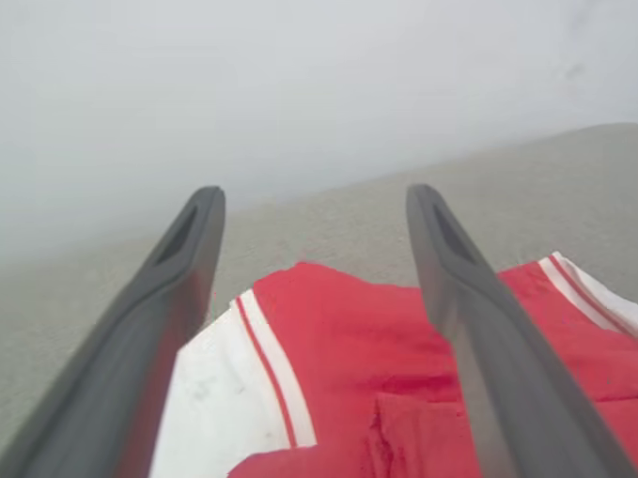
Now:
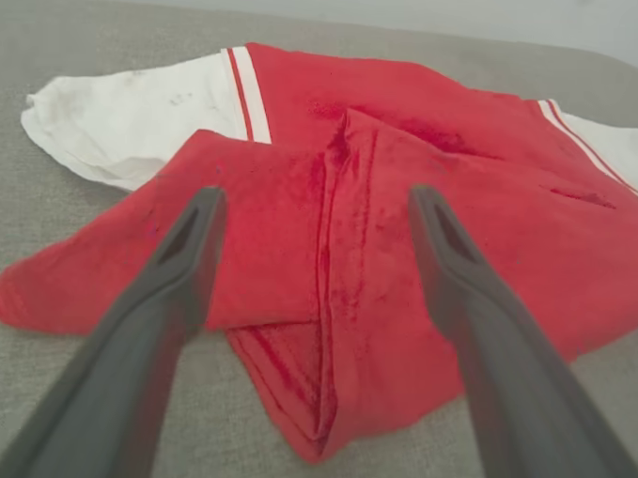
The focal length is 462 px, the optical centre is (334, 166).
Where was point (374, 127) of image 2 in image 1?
[412, 408]
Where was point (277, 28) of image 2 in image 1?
[288, 224]
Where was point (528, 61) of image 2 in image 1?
[545, 177]
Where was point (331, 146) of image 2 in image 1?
[373, 427]
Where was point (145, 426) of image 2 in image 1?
on the gripper
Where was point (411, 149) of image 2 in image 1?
[459, 423]
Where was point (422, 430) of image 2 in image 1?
out of view
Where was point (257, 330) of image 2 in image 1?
out of view
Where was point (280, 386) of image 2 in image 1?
out of view
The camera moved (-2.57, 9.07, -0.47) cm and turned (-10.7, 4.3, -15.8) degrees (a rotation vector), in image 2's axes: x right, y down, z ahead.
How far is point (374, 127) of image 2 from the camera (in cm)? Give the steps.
Match in image 1: (412, 408)
Lens distortion: small
With the camera's turn undone = (412, 408) rotated by (10.7, -4.3, 15.8) degrees = (321, 313)
Shift in y = 313 - 127 = 186 px
Pixels from centre = 313 - 166 = 147 px
Depth = (focal length * move down - pixels from centre * move ahead) / shift = (462 * 9.07 - 147 * (-0.47)) / 186 = (4190.34 - (-69.09)) / 186 = 4259.43 / 186 = 22.9 cm
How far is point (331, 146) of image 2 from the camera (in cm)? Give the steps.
Match in image 1: (373, 427)
Lens distortion: small
With the camera's turn undone = (373, 427) rotated by (10.7, -4.3, 15.8) degrees = (281, 320)
Shift in y = 320 - 146 = 174 px
Pixels from centre = 320 - 166 = 154 px
Depth = (focal length * move down - pixels from centre * move ahead) / shift = (462 * 9.07 - 154 * (-0.47)) / 174 = (4190.34 - (-72.38)) / 174 = 4262.72 / 174 = 24.5 cm
